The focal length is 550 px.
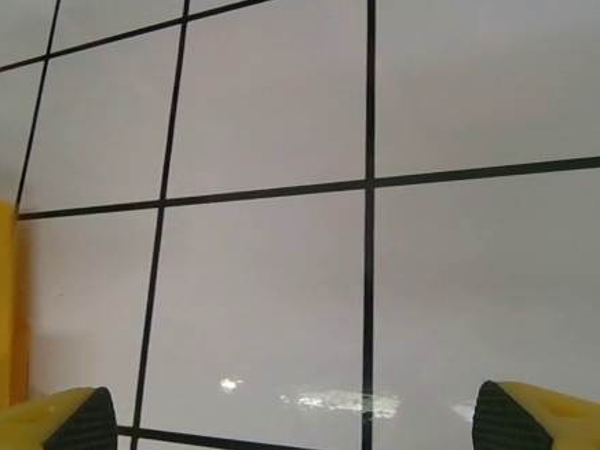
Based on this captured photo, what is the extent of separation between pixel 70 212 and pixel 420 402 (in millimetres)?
193

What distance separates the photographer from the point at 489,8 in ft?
0.69

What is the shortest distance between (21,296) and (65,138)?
87mm

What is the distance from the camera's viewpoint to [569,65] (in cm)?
19.4

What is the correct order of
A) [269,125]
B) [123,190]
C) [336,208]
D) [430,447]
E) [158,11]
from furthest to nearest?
[158,11] → [123,190] → [269,125] → [336,208] → [430,447]

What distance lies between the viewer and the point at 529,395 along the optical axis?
0.08 metres

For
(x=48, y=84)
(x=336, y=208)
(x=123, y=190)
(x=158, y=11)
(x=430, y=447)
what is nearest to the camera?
(x=430, y=447)

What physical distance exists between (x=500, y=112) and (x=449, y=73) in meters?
0.03

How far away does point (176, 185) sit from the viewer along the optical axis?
9.88 inches

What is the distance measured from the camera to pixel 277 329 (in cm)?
21.3

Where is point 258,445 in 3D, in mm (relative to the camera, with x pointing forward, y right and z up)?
(204, -16, -82)

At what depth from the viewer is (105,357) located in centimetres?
24.3

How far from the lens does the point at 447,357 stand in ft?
0.61

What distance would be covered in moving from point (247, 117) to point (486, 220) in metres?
0.11

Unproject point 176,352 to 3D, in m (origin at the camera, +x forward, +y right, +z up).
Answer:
(0.228, -0.052, -0.054)

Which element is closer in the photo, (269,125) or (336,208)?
(336,208)

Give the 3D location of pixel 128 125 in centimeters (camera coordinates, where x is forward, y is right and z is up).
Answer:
(27.4, -8.8, 5.1)

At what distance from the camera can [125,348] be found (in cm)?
23.9

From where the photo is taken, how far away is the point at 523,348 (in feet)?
0.58

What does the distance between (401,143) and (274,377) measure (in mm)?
102

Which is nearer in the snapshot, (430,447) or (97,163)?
(430,447)

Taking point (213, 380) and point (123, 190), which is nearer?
point (213, 380)
